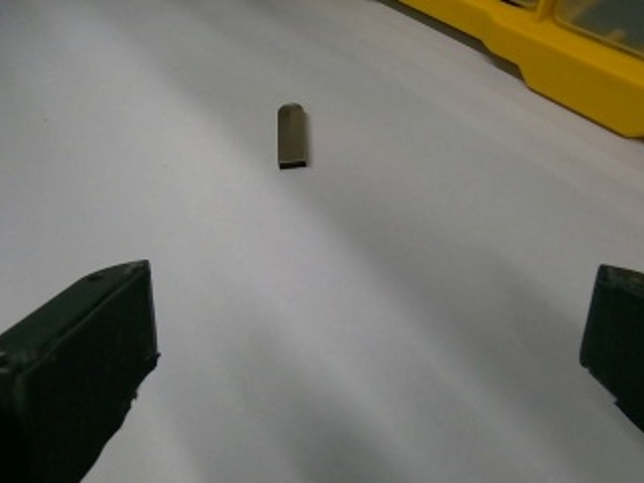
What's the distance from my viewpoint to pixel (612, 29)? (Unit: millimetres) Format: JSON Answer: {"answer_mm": 175}
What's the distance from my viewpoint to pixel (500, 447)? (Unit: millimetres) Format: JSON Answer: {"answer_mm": 122}
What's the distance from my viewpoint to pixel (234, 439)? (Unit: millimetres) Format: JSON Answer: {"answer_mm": 130}
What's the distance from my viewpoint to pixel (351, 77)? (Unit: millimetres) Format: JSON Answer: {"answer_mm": 221}
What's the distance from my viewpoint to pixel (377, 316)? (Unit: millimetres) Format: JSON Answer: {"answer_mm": 148}
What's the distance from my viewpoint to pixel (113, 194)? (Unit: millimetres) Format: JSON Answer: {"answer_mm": 192}
